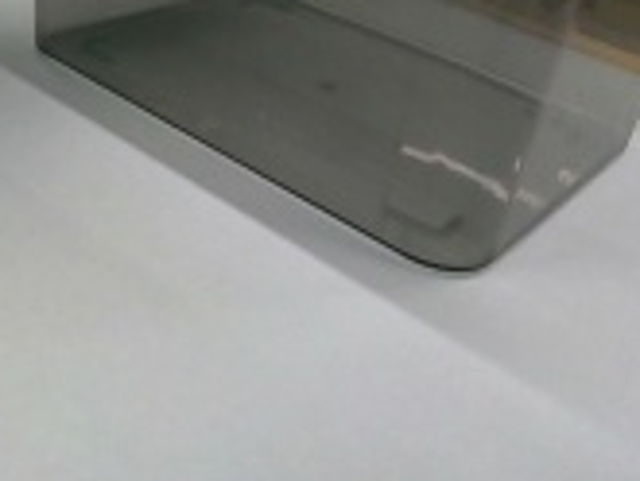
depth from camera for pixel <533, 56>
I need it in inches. 9.1 inches
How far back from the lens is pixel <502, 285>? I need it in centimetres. 27.0 centimetres
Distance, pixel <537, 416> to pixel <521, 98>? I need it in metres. 0.085 metres
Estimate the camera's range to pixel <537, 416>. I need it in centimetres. 22.5 centimetres
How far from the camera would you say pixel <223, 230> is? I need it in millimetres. 268 millimetres
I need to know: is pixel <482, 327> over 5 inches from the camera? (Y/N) Y
